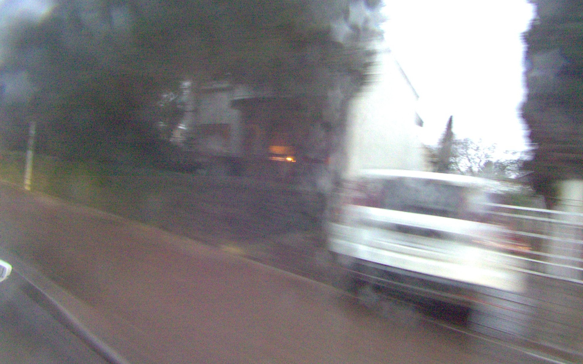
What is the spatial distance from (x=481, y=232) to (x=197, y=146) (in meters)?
5.91

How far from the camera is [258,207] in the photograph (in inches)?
227

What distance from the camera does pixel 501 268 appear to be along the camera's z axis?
2.92 m

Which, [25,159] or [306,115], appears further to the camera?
[25,159]

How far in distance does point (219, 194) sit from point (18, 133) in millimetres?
11008

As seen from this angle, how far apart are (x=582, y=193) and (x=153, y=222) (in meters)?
12.9

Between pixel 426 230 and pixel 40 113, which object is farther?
pixel 40 113

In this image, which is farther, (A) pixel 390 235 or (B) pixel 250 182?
(B) pixel 250 182

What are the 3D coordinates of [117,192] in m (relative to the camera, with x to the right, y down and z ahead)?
(-4.23, 0.05, 7.24)

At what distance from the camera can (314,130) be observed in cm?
569

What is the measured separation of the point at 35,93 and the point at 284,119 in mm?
5769

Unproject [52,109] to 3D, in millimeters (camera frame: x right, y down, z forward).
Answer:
(-5524, -1782, 6893)

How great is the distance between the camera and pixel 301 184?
26.0ft

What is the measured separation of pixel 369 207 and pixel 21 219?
7.04 m

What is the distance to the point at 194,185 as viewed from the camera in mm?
5693

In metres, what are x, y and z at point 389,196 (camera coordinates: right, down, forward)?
(1.07, 0.07, 3.33)

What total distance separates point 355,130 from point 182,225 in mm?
6022

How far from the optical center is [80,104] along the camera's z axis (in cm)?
645

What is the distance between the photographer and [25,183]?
1039 centimetres

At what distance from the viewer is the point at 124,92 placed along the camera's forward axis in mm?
5341

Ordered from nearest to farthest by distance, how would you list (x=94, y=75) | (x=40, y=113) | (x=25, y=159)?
1. (x=94, y=75)
2. (x=40, y=113)
3. (x=25, y=159)

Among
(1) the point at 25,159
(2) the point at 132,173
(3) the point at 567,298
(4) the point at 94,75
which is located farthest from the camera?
(1) the point at 25,159

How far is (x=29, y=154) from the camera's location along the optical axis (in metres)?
10.3
